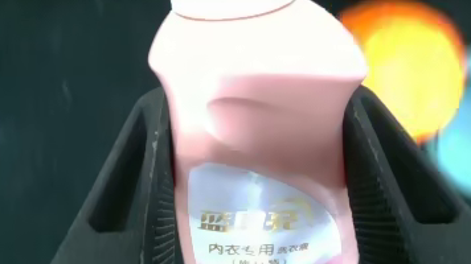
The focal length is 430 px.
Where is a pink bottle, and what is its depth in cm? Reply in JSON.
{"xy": [257, 61], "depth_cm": 9.1}
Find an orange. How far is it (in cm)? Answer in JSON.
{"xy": [406, 34], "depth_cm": 19.7}
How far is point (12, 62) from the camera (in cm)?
22.0
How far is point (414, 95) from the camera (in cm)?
19.8
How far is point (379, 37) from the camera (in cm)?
20.0
